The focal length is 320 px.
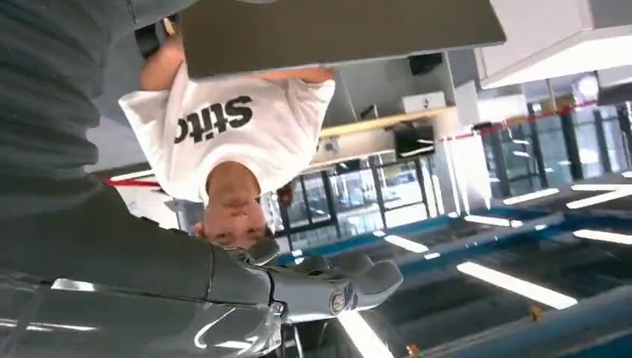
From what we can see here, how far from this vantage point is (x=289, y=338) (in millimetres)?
1906

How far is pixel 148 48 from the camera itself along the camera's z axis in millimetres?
813

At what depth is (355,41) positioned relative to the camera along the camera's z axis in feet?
1.11

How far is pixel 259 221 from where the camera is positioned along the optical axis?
832 millimetres

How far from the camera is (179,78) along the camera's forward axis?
864 mm

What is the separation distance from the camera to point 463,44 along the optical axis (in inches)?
14.52

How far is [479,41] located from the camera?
1.225ft
